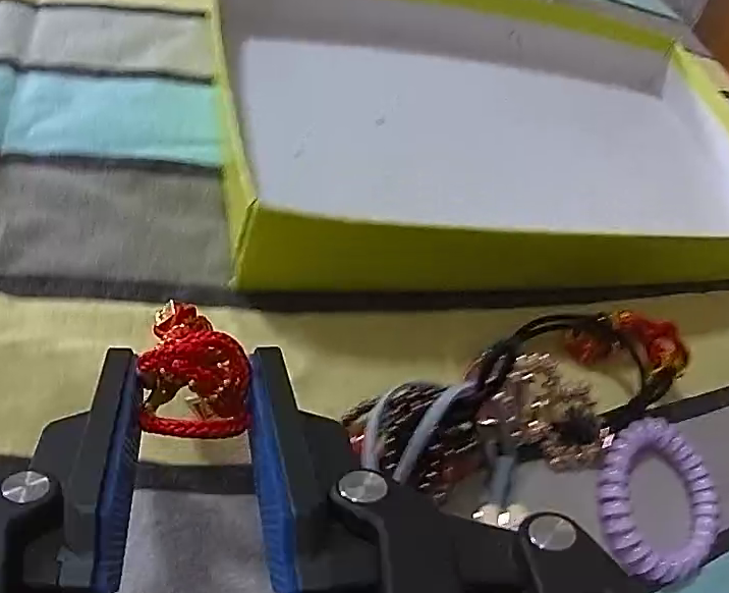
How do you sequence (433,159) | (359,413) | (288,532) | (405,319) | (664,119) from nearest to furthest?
(288,532), (359,413), (405,319), (433,159), (664,119)

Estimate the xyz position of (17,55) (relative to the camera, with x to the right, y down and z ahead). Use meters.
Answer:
(-0.130, -0.091, 0.199)

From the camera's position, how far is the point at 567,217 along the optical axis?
0.241 meters

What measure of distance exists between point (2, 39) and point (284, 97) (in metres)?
0.117

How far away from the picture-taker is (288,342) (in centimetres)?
17.1

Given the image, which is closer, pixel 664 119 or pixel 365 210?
pixel 365 210

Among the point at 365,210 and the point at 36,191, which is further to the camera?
the point at 365,210

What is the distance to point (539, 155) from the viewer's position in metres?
0.259

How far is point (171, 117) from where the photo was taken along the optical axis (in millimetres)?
206

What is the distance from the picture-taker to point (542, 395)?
0.577 ft

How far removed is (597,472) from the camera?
0.181 m

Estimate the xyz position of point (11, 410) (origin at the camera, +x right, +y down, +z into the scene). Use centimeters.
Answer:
(-8.2, 3.0, 13.1)

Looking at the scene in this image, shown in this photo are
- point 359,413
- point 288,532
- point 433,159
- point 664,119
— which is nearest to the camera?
point 288,532

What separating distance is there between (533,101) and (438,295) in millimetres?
140

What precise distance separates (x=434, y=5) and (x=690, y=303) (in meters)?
0.179

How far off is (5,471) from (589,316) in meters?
0.177

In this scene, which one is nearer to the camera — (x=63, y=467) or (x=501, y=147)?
(x=63, y=467)

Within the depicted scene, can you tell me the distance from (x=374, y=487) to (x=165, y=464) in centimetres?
7.5

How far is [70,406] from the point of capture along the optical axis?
138 mm

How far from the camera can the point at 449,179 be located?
23.0cm

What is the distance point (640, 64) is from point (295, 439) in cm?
33.7

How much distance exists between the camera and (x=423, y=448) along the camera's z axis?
0.145 m

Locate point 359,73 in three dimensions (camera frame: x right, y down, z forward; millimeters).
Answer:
(0, -93, 255)
